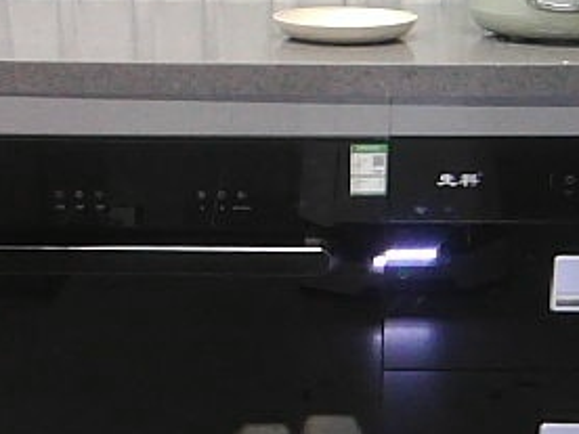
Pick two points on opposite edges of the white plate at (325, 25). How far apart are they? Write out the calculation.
True size ≈ 17.4 cm
Endpoints: (277, 25), (412, 25)
Size in pixels = 412 - 277 = 135 px
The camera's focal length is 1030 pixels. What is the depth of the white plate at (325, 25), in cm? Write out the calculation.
Depth = focal length × true size / size in pixels = 1030 × 17.4 / 135 = 132.8 cm
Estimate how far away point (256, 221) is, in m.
1.278
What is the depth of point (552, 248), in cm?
128.8
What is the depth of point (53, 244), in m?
1.283
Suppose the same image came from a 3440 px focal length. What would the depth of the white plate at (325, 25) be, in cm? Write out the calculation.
Depth = focal length × true size / size in pixels = 3440 × 17.4 / 135 = 443.4 cm
